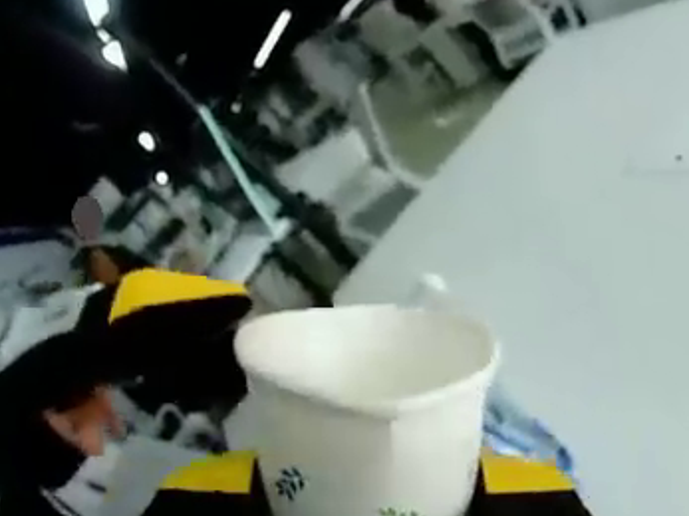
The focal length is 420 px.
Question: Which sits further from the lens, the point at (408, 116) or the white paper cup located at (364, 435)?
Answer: The point at (408, 116).

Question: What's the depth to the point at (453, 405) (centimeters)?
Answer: 6.7 centimeters.

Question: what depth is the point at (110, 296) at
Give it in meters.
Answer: 0.129 meters.

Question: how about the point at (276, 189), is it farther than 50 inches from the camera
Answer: No.

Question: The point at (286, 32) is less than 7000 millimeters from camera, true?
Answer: Yes.

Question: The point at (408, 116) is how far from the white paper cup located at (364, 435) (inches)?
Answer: 190.0 inches.

